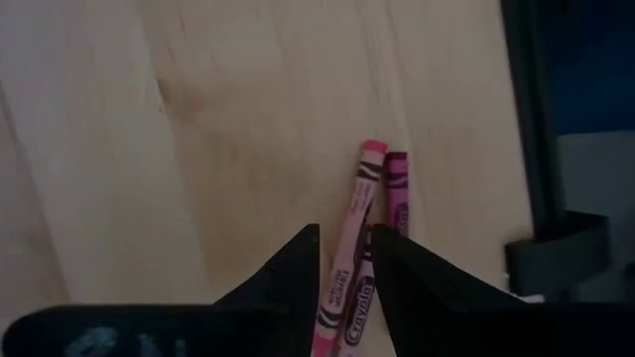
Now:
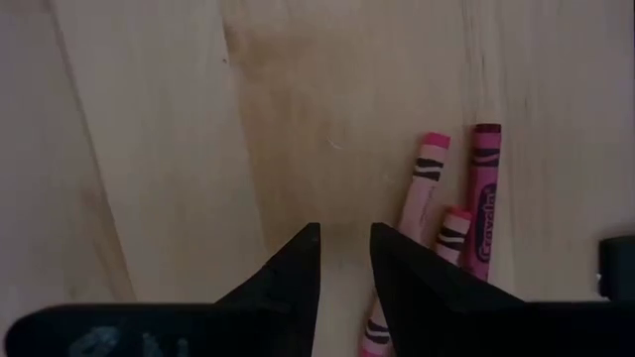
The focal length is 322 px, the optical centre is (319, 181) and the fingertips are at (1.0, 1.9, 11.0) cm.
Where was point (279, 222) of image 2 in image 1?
[218, 251]
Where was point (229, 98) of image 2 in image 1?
[166, 143]
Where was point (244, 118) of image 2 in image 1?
[181, 160]
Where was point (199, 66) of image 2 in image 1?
[137, 116]
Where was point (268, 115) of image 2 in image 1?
[203, 156]
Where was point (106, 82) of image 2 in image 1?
[46, 130]
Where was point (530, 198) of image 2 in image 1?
[440, 212]
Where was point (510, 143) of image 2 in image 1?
[418, 165]
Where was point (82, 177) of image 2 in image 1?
[24, 218]
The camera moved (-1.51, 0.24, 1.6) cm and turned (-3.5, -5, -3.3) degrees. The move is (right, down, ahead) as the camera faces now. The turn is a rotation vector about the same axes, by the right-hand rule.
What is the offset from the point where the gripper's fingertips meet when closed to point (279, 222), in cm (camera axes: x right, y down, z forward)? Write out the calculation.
Same point in image 1: (218, 251)
Lens distortion: small
Without the rotation = (218, 251) rotated by (3.5, 5, 3.3) degrees = (246, 224)
Shift in x = 246 - 279 = -33 px
Pixels from centre = 246 - 319 = -73 px
Depth = (focal length · move right - pixels from centre · move ahead) / shift = (322 · (-1.51) - (-73) · 1.6) / (-33) = (-486.22 - (-116.8)) / (-33) = -369.42 / (-33) = 11.2 cm
Right of the camera = (x - centre x) · depth / focal length = (279 - 319) · 11.2 / 322 = -1.4 cm
Down from the camera = (y - centre y) · depth / focal length = (222 - 181) · 11.2 / 322 = 1.4 cm
From the fingertips = (right, down, depth) - fingertips = (-1.4, 1.4, 11.2) - (1.0, 1.9, 11.0) = (-2.4, -0.5, 0.2) cm
Between the fingers? maybe
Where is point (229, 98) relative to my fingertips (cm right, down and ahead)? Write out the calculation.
Same point in image 1: (166, 143)
Lens distortion: small
Without the rotation = (166, 143) rotated by (3.5, 5, 3.3) degrees = (201, 117)
Shift in x = 201 - 229 = -28 px
Pixels from centre = 201 - 319 = -118 px
Depth = (focal length · move right - pixels from centre · move ahead) / shift = (322 · (-1.51) - (-118) · 1.6) / (-28) = (-486.22 - (-188.8)) / (-28) = -297.42 / (-28) = 10.6 cm
Right of the camera = (x - centre x) · depth / focal length = (229 - 319) · 10.6 / 322 = -3.0 cm
Down from the camera = (y - centre y) · depth / focal length = (98 - 181) · 10.6 / 322 = -2.7 cm
From the fingertips = (right, down, depth) - fingertips = (-3.0, -2.7, 10.6) - (1.0, 1.9, 11.0) = (-4.0, -4.6, -0.4) cm
Between the fingers? no
